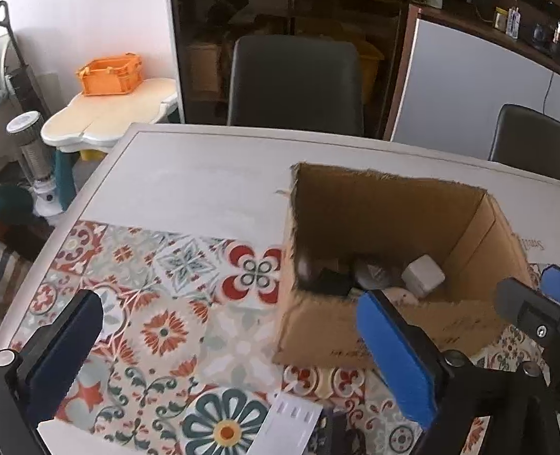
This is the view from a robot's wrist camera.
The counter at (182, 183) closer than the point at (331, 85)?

Yes

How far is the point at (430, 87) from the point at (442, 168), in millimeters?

That's roughly 529mm.

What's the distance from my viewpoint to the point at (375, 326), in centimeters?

It's roughly 9.9cm from the lens.

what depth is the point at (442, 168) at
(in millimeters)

Roughly 586mm from the viewpoint.

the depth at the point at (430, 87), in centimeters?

About 92.9cm.

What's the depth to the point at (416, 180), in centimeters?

The point at (416, 180) sits about 30.5cm away.

